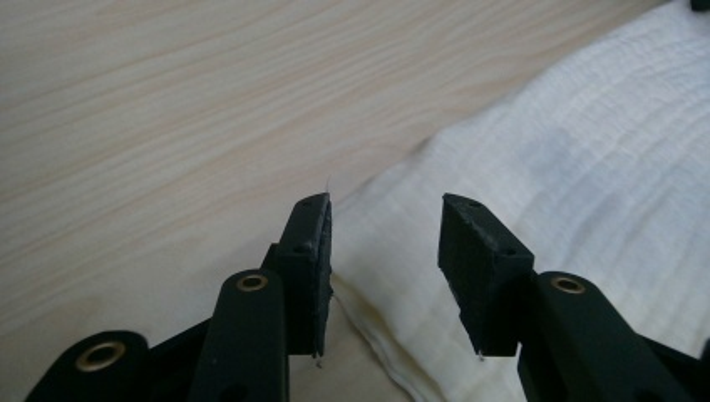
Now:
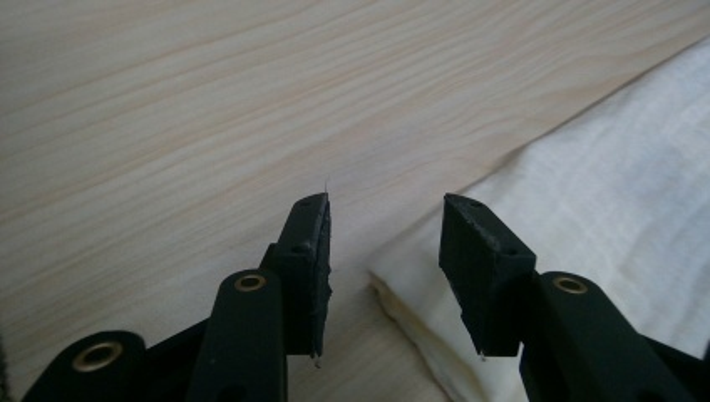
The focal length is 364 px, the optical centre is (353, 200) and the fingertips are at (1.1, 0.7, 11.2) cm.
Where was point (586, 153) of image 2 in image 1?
[485, 135]
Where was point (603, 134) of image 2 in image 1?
[499, 119]
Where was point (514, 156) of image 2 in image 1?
[426, 140]
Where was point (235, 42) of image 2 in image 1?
[188, 53]
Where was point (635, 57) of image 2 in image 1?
[538, 57]
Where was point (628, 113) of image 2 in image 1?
[521, 101]
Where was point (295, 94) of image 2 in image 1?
[240, 97]
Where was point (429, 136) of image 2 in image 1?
[356, 127]
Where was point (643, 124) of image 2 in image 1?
[536, 110]
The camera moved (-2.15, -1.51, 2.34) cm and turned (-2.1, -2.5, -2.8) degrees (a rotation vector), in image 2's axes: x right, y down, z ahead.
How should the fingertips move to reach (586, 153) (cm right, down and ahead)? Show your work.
Match in image 1: (485, 135)
Lens distortion: small
Corrected for the turn = (485, 135) rotated by (2.1, 2.5, 2.8) degrees = (508, 127)
Parallax in x = 508 - 586 = -78 px
Pixels from centre = 508 - 353 = 155 px
Depth = (focal length * move right - pixels from centre * move ahead) / parallax = (364 * (-2.15) - 155 * 2.34) / (-78) = (-782.6 - 362.7) / (-78) = -1145.3 / (-78) = 14.7 cm
Right of the camera = (x - centre x) * depth / focal length = (586 - 353) * 14.7 / 364 = 9.4 cm
Down from the camera = (y - centre y) * depth / focal length = (153 - 200) * 14.7 / 364 = -1.9 cm
From the fingertips = (right, down, depth) - fingertips = (9.4, -1.9, 14.7) - (1.1, 0.7, 11.2) = (8.3, -2.6, 3.5) cm
Between the fingers? no
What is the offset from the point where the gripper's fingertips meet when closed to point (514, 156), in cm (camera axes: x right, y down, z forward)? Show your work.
Match in image 1: (426, 140)
Lens distortion: small
Corrected for the turn = (426, 140) rotated by (2.1, 2.5, 2.8) degrees = (446, 130)
Parallax in x = 446 - 514 = -68 px
Pixels from centre = 446 - 353 = 93 px
Depth = (focal length * move right - pixels from centre * move ahead) / parallax = (364 * (-2.15) - 93 * 2.34) / (-68) = (-782.6 - 217.62) / (-68) = -1000.22 / (-68) = 14.7 cm
Right of the camera = (x - centre x) * depth / focal length = (514 - 353) * 14.7 / 364 = 6.5 cm
Down from the camera = (y - centre y) * depth / focal length = (156 - 200) * 14.7 / 364 = -1.8 cm
From the fingertips = (right, down, depth) - fingertips = (6.5, -1.8, 14.7) - (1.1, 0.7, 11.2) = (5.4, -2.5, 3.5) cm
Between the fingers? no
